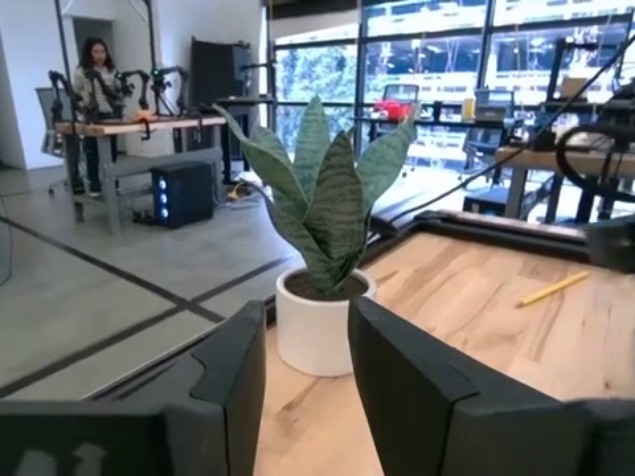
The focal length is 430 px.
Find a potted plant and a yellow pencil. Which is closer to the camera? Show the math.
Potted plant: at (327, 187), depth ≈ 31.5 cm
Yellow pencil: at (549, 290), depth ≈ 55.6 cm
Comparison: 31.5 < 55.6
Answer: potted plant
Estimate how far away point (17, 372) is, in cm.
181.8
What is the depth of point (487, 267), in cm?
63.7
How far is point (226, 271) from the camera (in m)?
2.77
